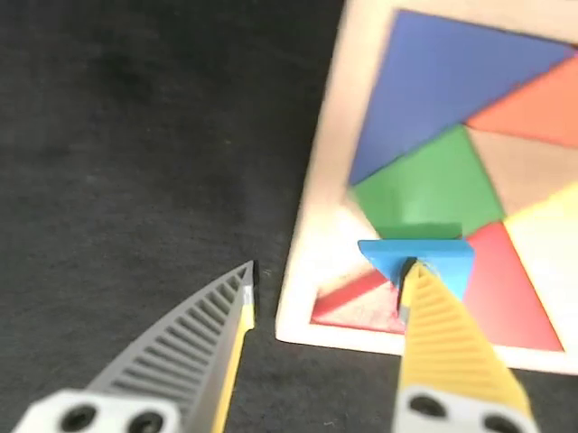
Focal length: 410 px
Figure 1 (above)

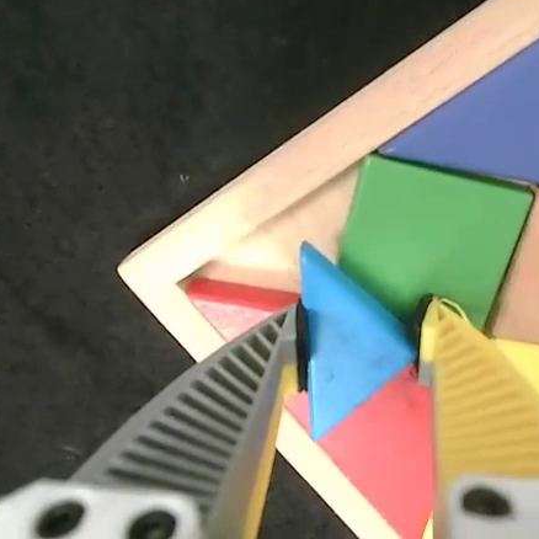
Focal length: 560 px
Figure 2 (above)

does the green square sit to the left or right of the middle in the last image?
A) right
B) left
A) right
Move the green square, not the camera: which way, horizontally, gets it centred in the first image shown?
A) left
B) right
A) left
